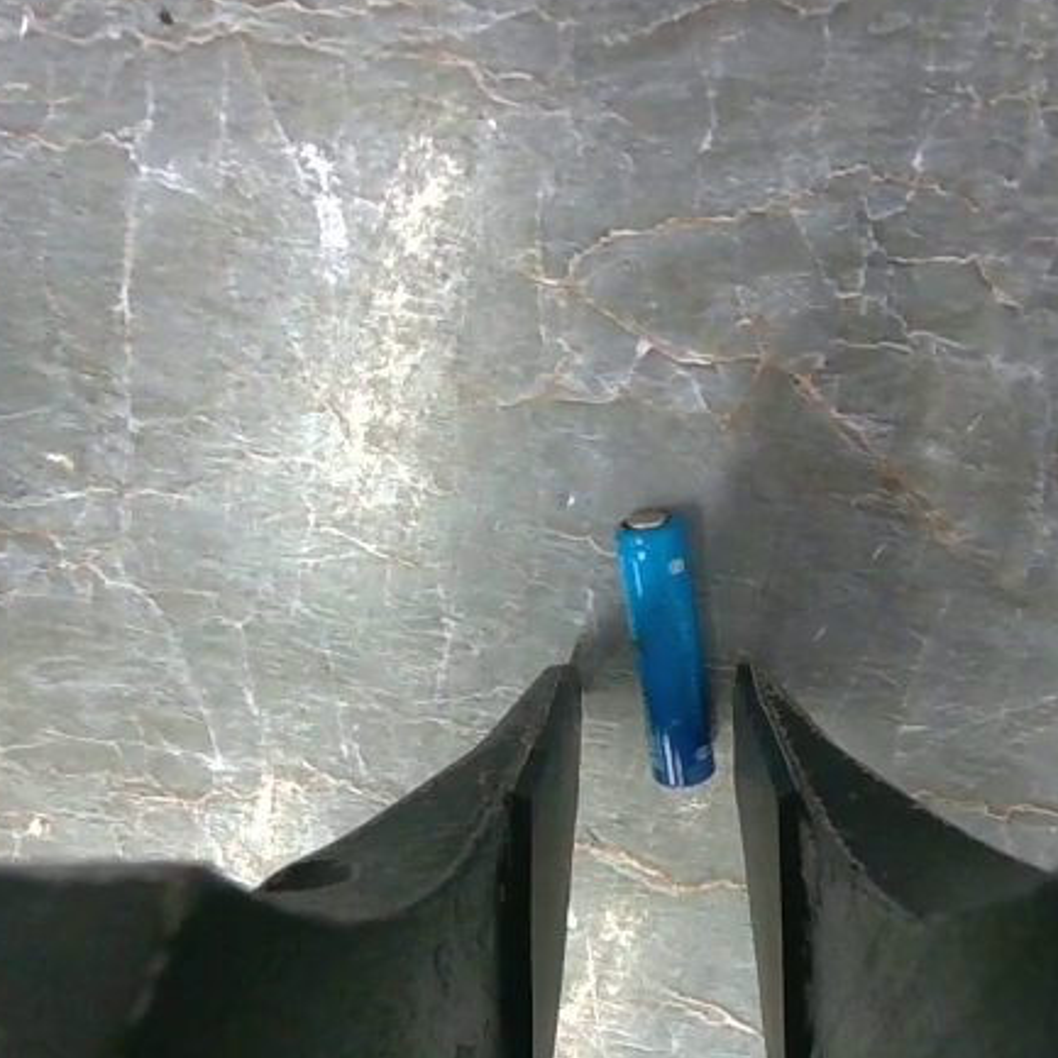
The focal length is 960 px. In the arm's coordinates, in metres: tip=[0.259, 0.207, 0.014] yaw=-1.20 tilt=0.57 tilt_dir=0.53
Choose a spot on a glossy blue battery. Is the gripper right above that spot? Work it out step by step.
Glossy blue battery: pixel (653, 538)
Going straight down, the gripper lands at: (653, 687)
Error right in the picture ≈ 0.000 m
Error up in the picture ≈ 0.026 m
Picture right, in the arm's axes = (cos(yaw), sin(yaw)) = (cos(-1.20), sin(-1.20)) = (0.362, -0.932)
Picture up, in the arm's axes = (-sin(yaw), cos(yaw)) = (0.932, 0.362)
Move = error right · picture right + error up · picture up = 0.000 · (0.362, -0.932) + 0.026 · (0.932, 0.362) = (0.024, 0.009) m
New position = tip + move = (0.259, 0.207) + (0.024, 0.009) = (0.283, 0.216) m
Length of the move = √(0.024² + 0.009²) = 0.026 m
Lined up (within 0.02 m)? 0.026 ≥ 0.02, so no
